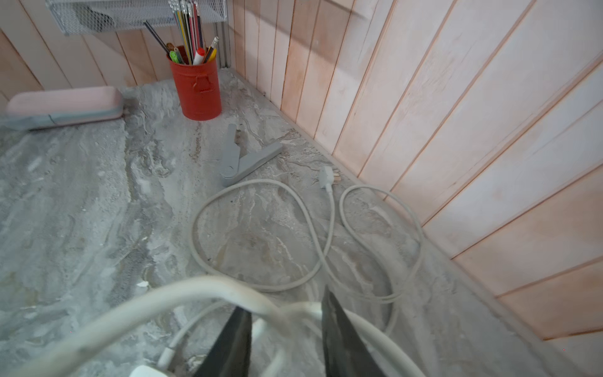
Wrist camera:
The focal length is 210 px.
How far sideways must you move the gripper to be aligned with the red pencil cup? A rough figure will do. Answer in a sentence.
In the left-right direction, the red pencil cup is displaced from the claw by 190 millimetres to the left.

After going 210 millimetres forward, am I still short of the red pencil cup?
yep

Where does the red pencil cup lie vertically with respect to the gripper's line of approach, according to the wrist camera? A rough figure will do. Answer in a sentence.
In the wrist camera image, the vertical offset of the red pencil cup from the gripper's pointing line is 78 millimetres up.

